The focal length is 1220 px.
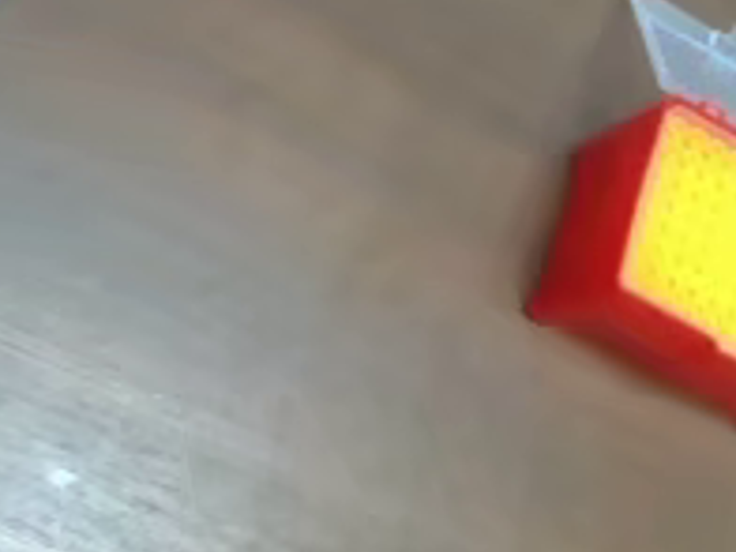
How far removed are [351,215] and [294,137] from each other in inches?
1.48

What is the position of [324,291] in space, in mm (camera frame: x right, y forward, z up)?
(-18, 467, -6)

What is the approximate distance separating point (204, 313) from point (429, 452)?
4.00 inches

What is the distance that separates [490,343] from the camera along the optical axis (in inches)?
19.45

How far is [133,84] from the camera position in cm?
44.7

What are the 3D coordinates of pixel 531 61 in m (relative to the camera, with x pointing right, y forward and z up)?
(0.066, 0.531, 0.091)

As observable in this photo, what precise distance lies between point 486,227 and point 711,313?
0.090 metres

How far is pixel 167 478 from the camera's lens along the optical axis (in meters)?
0.424

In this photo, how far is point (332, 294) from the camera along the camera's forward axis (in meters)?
0.467

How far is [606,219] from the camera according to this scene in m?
0.482

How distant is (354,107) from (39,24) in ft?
0.423

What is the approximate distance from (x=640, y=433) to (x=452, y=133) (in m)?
0.142

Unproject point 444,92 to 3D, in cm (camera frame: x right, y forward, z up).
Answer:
(2.9, 50.9, 7.6)

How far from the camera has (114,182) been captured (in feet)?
1.432

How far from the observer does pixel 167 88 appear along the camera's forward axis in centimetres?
45.3

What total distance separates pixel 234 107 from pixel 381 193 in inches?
2.66

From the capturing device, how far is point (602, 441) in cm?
50.8

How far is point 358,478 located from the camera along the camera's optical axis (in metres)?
0.457
